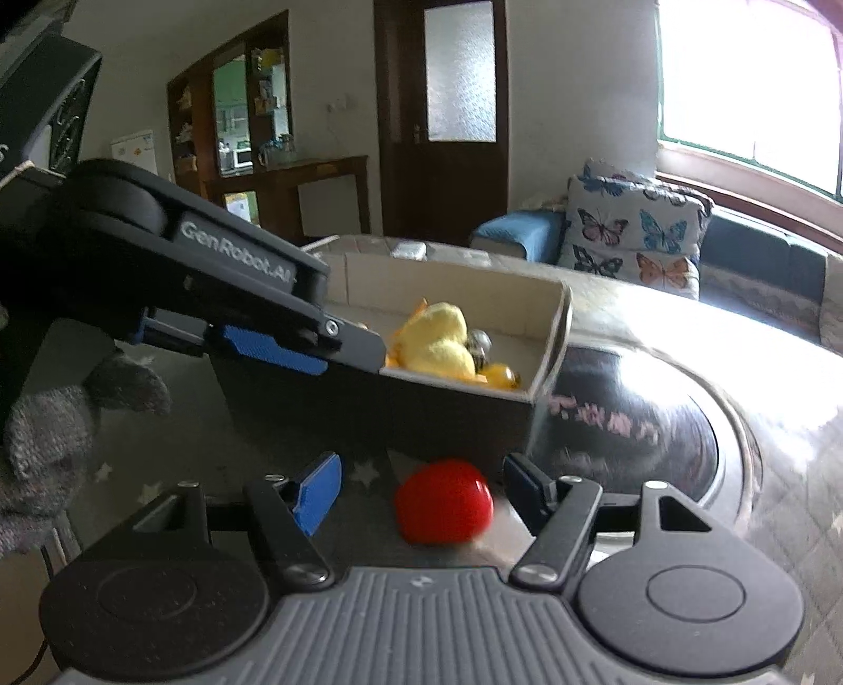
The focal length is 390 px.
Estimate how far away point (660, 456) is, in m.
0.26
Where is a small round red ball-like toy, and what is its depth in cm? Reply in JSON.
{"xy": [444, 501], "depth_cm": 20.5}
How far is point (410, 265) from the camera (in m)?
0.40
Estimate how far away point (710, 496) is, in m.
0.21
